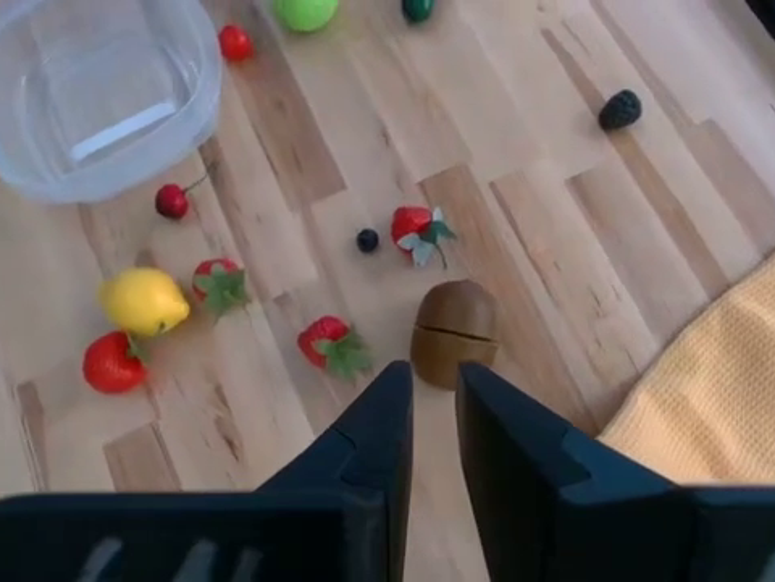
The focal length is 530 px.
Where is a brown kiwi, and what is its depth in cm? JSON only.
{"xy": [456, 322], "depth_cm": 29.7}
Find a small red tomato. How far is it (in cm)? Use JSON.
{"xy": [234, 39], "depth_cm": 38.5}
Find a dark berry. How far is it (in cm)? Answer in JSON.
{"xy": [622, 112], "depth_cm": 35.2}
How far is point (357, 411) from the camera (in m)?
0.080
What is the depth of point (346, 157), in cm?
37.7
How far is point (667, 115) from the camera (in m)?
0.369
